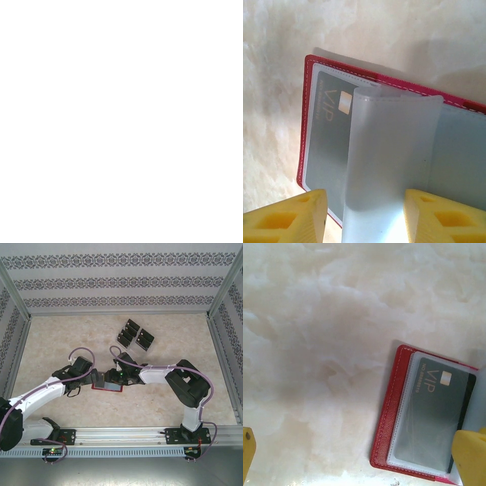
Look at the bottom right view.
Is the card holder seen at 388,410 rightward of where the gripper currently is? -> Yes.
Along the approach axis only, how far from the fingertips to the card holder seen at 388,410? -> I'd say 7 centimetres.
